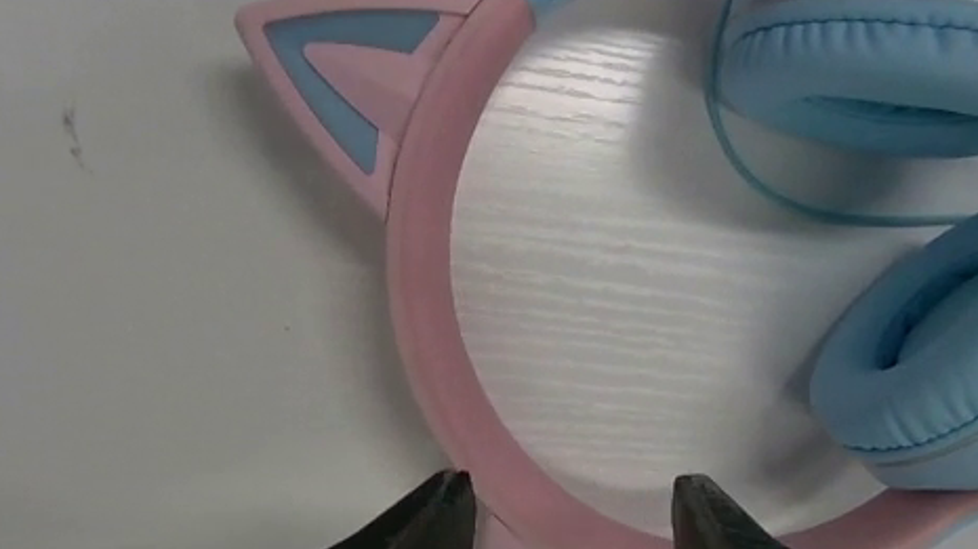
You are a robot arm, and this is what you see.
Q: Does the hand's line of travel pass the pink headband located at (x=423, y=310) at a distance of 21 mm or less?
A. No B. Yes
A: A
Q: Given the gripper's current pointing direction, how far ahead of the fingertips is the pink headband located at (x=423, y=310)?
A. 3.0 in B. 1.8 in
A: B
